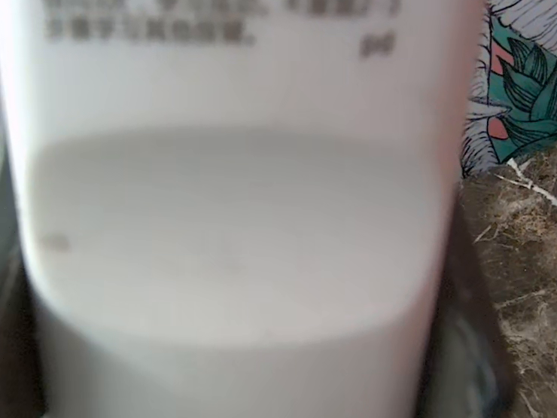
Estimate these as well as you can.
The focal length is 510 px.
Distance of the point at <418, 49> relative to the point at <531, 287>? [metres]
About 0.444 m apart.
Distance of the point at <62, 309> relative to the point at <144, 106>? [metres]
About 0.022 m apart.
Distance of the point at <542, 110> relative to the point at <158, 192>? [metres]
About 0.647 m apart.
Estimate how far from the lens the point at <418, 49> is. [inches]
1.9 in.
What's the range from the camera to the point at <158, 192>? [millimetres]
Around 48 mm.
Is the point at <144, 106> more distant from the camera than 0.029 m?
Yes
